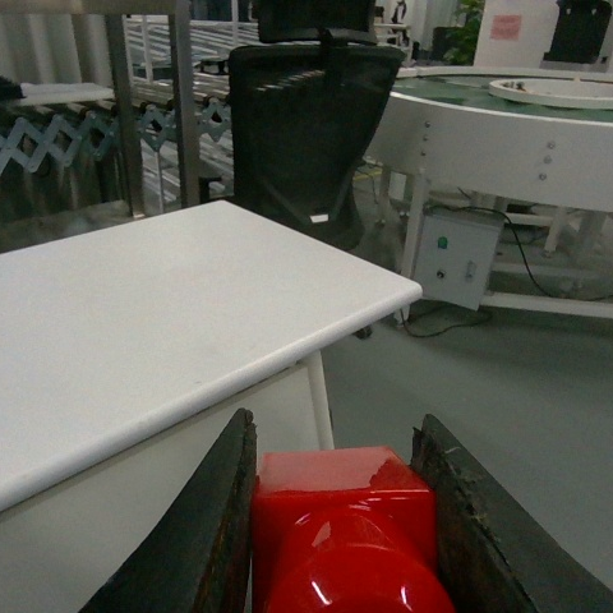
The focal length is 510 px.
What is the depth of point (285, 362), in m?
0.579
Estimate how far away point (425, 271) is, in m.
1.885
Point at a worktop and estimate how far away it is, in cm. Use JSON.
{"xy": [95, 319], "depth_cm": 63.5}
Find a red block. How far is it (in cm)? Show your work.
Location: (341, 512)
Edges: (252, 529), (436, 529)
Size in the image = 436 - 252 = 184 px
Actual size ≈ 3.0 cm
Depth = focal length × actual size / size in the image = 510 × 3.0 / 184 = 8.3 cm
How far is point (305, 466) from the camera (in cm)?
9.3
